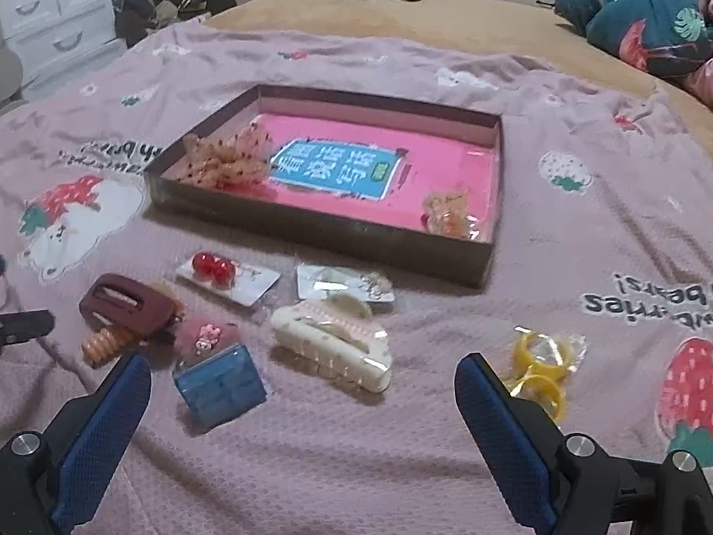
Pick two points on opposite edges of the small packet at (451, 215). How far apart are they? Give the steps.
True size: about 3.8 cm
Edges: (422, 221), (469, 213)
Apparent size = sqrt((469 - 422)^2 + (221 - 213)^2) = 48 px
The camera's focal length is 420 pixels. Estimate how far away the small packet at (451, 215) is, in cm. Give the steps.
Distance from the camera = focal length * true size / apparent size = 420 * 3.8 / 48 = 33.2 cm
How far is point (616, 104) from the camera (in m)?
0.493
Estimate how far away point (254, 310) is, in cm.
27.9
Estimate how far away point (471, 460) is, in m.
0.180
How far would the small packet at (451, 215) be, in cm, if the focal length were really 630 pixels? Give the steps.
Distance from the camera = focal length * true size / apparent size = 630 * 3.8 / 48 = 49.9 cm
